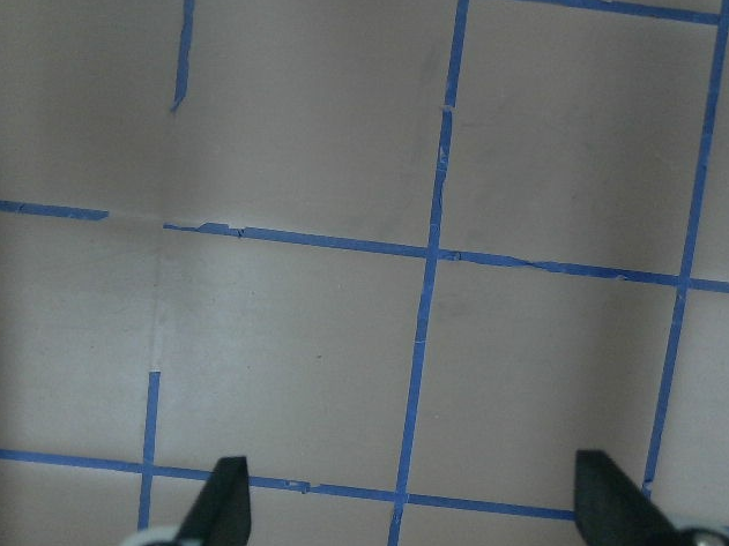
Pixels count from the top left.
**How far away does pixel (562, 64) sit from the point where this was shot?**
48.2 centimetres

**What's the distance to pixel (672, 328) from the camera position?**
50.5 centimetres

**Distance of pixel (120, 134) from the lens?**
49.1 centimetres

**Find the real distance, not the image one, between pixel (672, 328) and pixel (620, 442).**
12.0 centimetres

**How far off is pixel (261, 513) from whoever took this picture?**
52.5 centimetres

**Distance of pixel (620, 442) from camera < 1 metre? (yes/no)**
Yes

